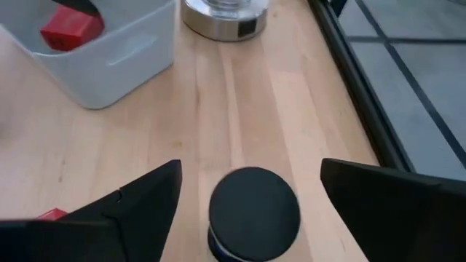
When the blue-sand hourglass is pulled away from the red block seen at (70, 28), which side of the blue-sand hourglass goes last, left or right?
Left
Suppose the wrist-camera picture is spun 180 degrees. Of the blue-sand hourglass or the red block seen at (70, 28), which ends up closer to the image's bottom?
The red block
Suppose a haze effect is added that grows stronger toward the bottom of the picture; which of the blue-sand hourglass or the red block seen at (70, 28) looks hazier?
The blue-sand hourglass
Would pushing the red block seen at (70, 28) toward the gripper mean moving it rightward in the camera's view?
Yes
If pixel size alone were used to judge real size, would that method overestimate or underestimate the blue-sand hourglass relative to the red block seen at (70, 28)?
Overestimate
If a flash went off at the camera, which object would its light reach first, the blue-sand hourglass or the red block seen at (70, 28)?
The blue-sand hourglass
